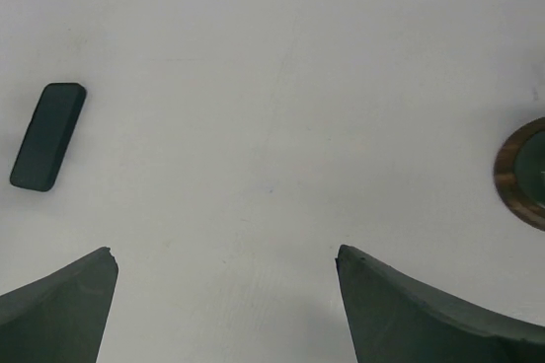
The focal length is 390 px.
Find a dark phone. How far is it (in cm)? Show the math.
Location: (52, 125)
Edges: (28, 189), (67, 83)
Apparent span = sqrt((67 - 28)**2 + (189 - 83)**2) = 113 px
Actual span ~ 14.9 cm
Depth = focal length * actual span / apparent span = 390 * 14.9 / 113 = 51.4 cm
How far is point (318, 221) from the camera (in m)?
0.335
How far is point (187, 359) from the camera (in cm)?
34.5
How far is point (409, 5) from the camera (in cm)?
36.2
